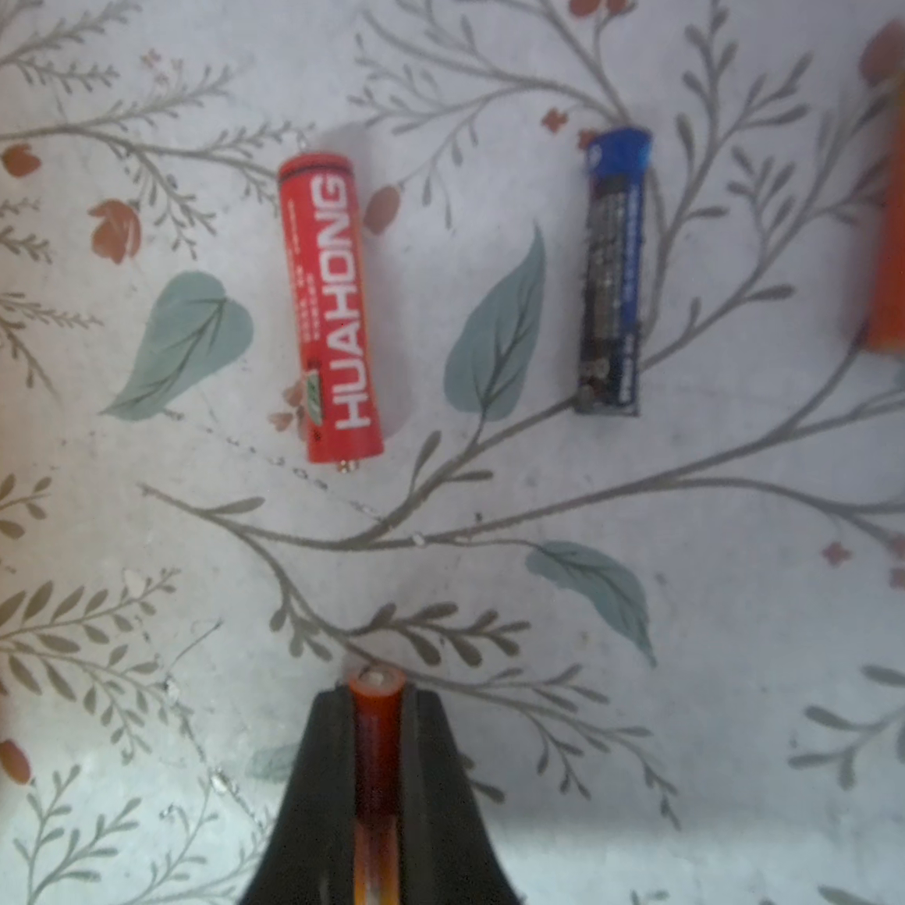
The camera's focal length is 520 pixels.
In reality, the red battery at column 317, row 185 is 1.1 cm wide.
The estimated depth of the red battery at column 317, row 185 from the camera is 8.5 cm.
